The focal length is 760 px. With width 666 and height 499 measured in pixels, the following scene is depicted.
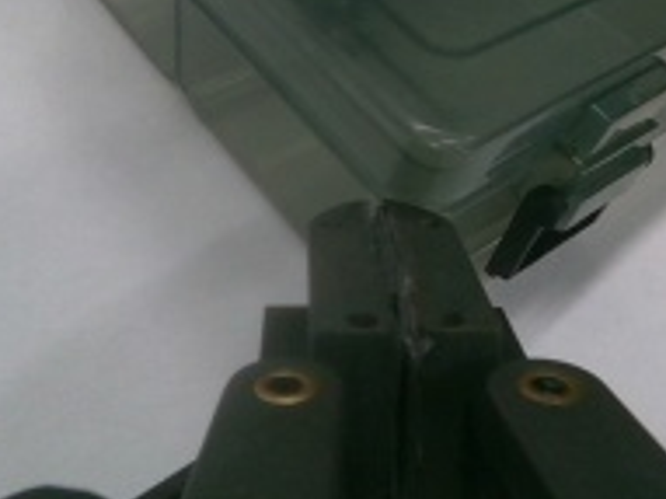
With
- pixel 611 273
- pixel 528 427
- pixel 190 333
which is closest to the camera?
pixel 528 427

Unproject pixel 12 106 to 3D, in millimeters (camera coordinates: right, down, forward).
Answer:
(-65, -29, 150)

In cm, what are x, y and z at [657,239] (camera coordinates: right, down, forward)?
(6.6, -0.2, 15.8)

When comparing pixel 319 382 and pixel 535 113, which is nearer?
pixel 319 382

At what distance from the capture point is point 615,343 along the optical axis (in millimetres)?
142

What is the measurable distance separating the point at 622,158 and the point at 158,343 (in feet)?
0.27

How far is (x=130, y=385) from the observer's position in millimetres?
122

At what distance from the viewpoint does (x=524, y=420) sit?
0.219ft

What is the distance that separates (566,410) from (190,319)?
77mm

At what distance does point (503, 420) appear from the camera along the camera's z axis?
0.07 metres

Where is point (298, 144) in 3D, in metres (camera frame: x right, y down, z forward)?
(-0.006, -0.018, 0.128)

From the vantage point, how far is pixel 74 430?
0.380 feet

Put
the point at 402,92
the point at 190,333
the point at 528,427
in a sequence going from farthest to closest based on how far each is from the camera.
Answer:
the point at 190,333 → the point at 402,92 → the point at 528,427

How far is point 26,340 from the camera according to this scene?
0.403 ft

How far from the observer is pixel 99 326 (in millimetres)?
127

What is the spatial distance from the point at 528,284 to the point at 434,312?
0.07 meters

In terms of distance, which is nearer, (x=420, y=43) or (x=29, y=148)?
(x=420, y=43)

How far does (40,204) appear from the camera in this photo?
0.14 metres

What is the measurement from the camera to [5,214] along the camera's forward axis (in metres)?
0.14

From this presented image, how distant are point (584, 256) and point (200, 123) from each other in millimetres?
82

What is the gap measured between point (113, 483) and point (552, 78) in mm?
89

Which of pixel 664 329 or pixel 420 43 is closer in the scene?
pixel 420 43

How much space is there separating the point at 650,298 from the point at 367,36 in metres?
0.08
